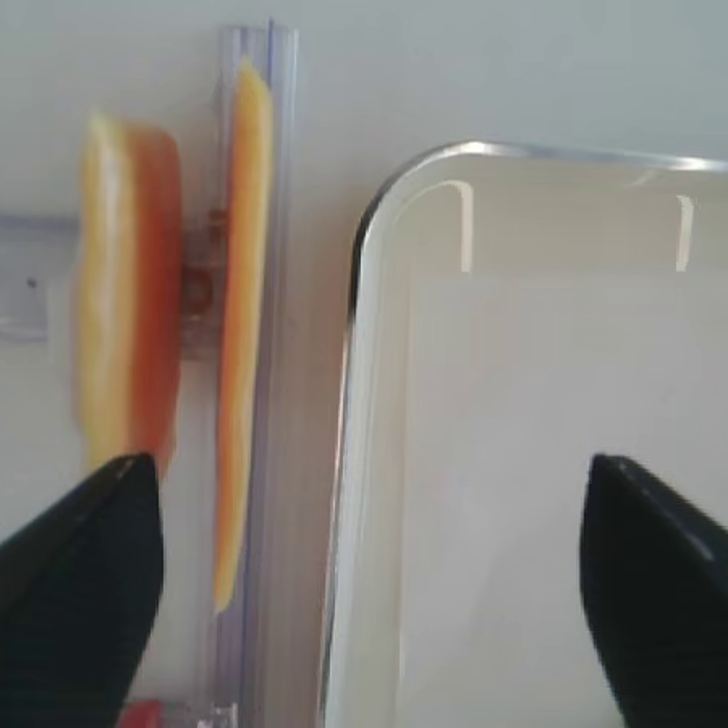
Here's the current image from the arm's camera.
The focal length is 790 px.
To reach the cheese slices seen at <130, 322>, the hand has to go left.
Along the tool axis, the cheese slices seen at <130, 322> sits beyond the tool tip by 0.6 in.
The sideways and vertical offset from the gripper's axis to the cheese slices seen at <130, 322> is 1.5 in left and 0.8 in up.
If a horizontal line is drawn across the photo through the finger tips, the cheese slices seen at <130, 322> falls above it.
